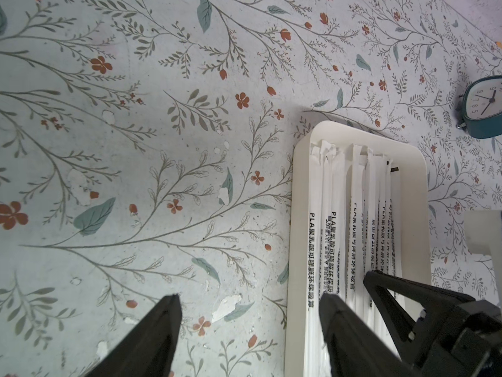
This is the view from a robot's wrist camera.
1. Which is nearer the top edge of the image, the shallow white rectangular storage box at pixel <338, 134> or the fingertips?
The shallow white rectangular storage box at pixel <338, 134> is nearer the top of the image than the fingertips.
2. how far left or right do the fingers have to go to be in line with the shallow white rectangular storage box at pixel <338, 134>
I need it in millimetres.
About 88mm to the right, I think.
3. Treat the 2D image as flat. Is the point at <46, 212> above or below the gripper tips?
In the 2D image, the point at <46, 212> is above the gripper tips.
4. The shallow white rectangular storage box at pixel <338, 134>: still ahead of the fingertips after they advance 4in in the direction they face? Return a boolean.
true
